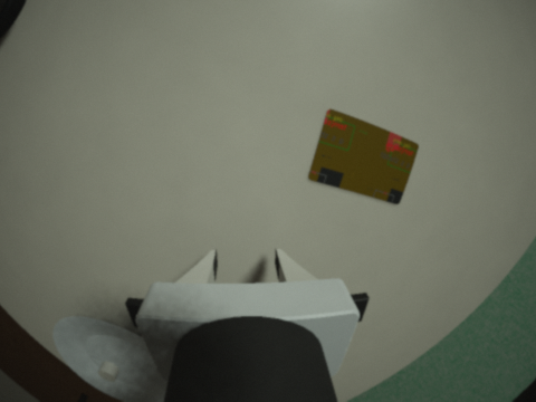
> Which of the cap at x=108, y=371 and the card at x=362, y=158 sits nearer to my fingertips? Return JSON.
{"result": "card"}
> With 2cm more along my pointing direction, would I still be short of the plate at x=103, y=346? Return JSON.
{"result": false}
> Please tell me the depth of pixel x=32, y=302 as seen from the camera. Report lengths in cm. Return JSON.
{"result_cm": 22.4}
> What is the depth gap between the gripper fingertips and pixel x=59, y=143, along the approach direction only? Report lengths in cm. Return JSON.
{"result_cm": 2.0}
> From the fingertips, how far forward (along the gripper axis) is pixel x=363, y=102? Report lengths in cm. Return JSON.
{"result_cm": 1.8}
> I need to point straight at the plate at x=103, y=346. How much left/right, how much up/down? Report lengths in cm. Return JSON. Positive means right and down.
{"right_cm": -17.7, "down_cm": 14.6}
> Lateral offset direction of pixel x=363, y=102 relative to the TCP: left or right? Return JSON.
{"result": "right"}
